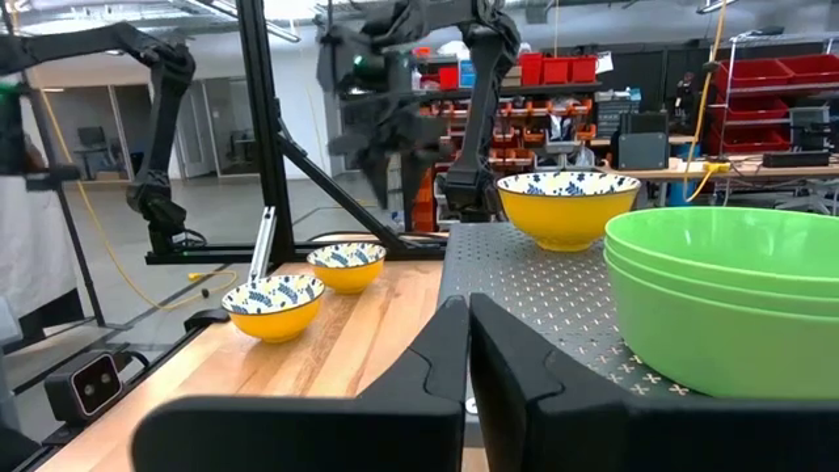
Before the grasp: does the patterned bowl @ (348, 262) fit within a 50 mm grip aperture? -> no
